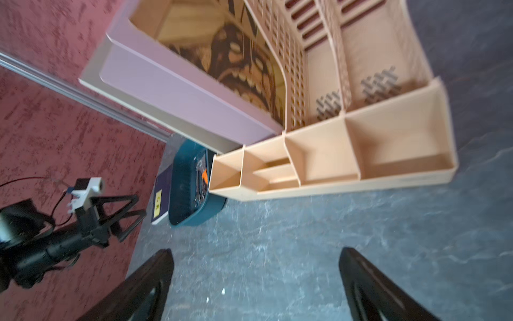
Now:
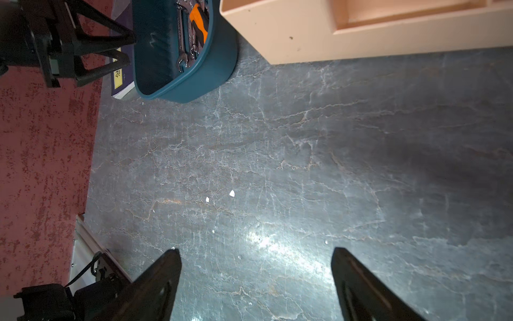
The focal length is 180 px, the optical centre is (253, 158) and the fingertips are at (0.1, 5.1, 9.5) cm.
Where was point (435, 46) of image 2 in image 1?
[305, 194]
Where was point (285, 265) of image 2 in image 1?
out of view
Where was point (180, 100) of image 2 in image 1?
[194, 224]
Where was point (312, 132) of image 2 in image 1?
[264, 240]
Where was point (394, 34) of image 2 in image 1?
[284, 192]
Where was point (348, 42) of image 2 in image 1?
[266, 195]
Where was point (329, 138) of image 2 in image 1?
[272, 243]
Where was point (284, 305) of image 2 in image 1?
out of view
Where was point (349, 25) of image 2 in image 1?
[265, 188]
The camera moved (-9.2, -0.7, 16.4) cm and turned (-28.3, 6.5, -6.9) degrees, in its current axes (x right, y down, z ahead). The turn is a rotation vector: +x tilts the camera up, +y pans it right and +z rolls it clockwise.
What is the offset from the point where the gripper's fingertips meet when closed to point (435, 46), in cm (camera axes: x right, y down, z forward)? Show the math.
In image 1: (305, 194)
Lens distortion: small
Without the rotation = (305, 194) rotated by (28.3, -6.5, 6.9) degrees = (285, 108)
Disparity in x = 285 − 435 = -150 px
Pixels from centre = 285 − 253 = 32 px
Depth = (focal length × move right − pixels from centre × move ahead) / disparity = (180 × (-9.2) − 32 × 16.4) / (-150) = (-1656 − 524.8) / (-150) = -2180.8 / (-150) = 14.5 cm
Right of the camera ≈ 14.7 cm
Down from the camera ≈ -8.4 cm
Offset = (right, down, depth) − fingertips = (14.7, -8.4, 14.5) − (0.1, 5.1, 9.5) = (14.6, -13.5, 5.0) cm
Between the fingers? no
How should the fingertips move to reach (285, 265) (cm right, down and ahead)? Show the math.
In image 1: out of view, so can't triangulate
Depth by eye ≈ 20.4 cm
Right of the camera ≈ 3.6 cm
Down from the camera ≈ 11.3 cm
Offset = (right, down, depth) − fingertips = (3.6, 11.3, 20.4) − (0.1, 5.1, 9.5) = (3.5, 6.2, 10.9) cm
Between the fingers? no
